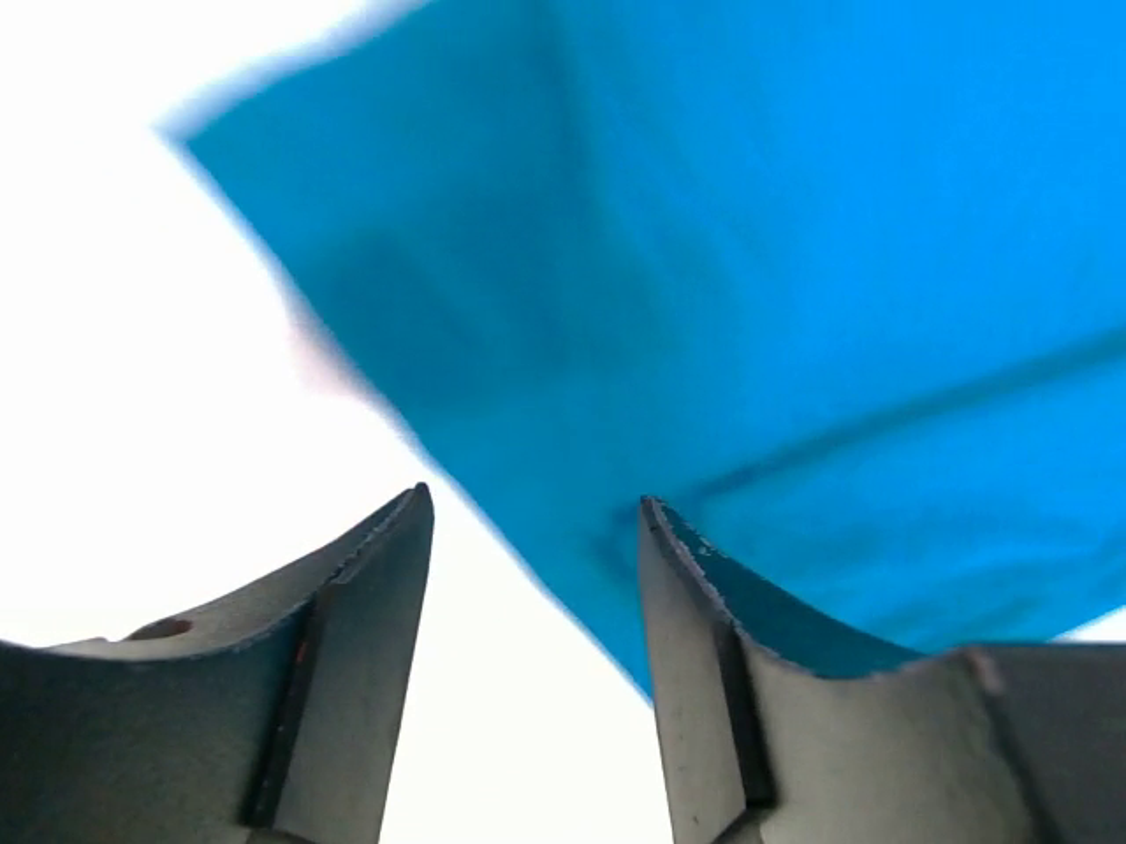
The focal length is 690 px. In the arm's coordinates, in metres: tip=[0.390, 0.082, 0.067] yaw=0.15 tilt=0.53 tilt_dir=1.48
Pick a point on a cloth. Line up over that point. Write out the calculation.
Cloth: at (771, 264)
Going straight down, the gripper lands at: (513, 416)
Gap right in the picture ≈ 0.074 m
Gap up in the picture ≈ 0.043 m
Picture right, in the arm's axes = (cos(yaw), sin(yaw)) = (cos(0.15), sin(0.15)) = (0.989, 0.149)
Picture up, in the arm's axes = (-sin(yaw), cos(yaw)) = (-0.149, 0.989)
Move = gap right · picture right + gap up · picture up = 0.074 · (0.989, 0.149) + 0.043 · (-0.149, 0.989) = (0.067, 0.054) m
Target = tip + move = (0.390, 0.082) + (0.067, 0.054) = (0.457, 0.136) m
Distance to move = √(0.067² + 0.054²) = 0.086 m
Lined up before moving (within 0.02 m)? 0.086 ≥ 0.02, so no
